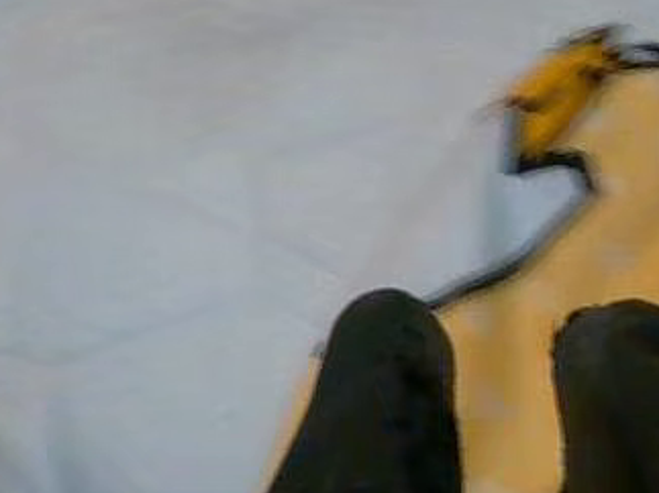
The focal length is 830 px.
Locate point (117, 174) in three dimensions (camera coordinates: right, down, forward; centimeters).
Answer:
(-9.9, -3.4, 41.0)

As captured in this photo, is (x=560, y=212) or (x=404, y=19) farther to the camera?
(x=404, y=19)

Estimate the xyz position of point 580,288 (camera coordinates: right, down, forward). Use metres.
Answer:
(0.080, 0.013, 0.257)

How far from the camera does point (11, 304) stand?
0.363 metres

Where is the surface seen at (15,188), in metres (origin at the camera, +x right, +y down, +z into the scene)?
(-0.150, -0.028, 0.425)

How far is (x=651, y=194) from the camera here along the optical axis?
0.269 meters

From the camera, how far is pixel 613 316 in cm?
8.7

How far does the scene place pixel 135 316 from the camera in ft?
1.083

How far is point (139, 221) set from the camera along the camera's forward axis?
376 millimetres

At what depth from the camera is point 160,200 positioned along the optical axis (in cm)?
38.4

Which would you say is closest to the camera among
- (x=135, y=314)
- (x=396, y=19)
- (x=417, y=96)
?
(x=135, y=314)

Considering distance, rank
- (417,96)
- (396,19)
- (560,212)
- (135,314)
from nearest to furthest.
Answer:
(560,212) → (135,314) → (417,96) → (396,19)

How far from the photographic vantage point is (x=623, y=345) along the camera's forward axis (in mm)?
80

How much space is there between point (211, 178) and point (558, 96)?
0.162 m

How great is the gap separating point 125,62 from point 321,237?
230mm

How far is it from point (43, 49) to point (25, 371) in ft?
0.920

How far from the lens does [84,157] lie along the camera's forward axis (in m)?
0.430

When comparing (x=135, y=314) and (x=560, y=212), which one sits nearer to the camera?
(x=560, y=212)

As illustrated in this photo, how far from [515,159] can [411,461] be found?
243 millimetres

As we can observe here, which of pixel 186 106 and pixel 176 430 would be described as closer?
pixel 176 430

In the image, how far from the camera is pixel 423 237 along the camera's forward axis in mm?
307

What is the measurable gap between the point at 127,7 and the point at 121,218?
243 millimetres

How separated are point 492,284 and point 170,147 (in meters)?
0.205
